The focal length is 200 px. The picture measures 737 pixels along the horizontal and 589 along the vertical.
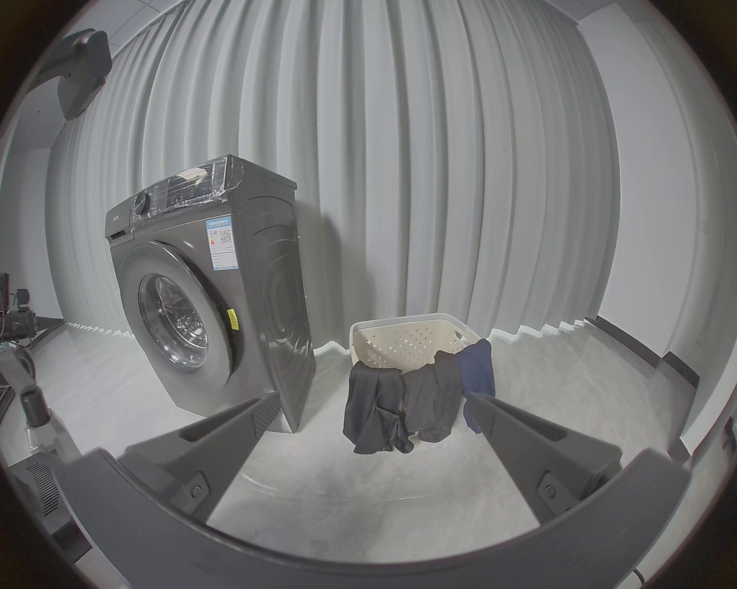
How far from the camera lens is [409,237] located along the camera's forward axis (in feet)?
3.132

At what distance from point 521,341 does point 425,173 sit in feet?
3.788

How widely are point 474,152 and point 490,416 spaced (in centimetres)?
107.1

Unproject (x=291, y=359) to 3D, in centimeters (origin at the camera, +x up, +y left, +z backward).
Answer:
(-22.2, 26.1, -63.6)

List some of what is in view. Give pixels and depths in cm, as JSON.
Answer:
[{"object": "pleated curtain", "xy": [461, 192], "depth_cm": 84.2}]

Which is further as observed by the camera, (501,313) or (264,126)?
(501,313)

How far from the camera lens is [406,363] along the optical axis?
2.538 feet

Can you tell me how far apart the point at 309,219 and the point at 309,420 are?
2.775 ft

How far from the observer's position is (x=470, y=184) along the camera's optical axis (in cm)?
80.5

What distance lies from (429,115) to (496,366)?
4.132 ft

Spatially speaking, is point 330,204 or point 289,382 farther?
point 330,204

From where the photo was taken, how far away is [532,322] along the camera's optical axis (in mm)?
1126

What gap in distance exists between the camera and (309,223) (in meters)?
0.867

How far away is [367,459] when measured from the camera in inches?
20.94

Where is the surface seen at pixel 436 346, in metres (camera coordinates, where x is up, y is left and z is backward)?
(-0.208, -0.267, -0.759)

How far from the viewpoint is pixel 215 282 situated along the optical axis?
0.386m

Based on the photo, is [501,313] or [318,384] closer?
[318,384]

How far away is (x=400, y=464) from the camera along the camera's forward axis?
1.663ft
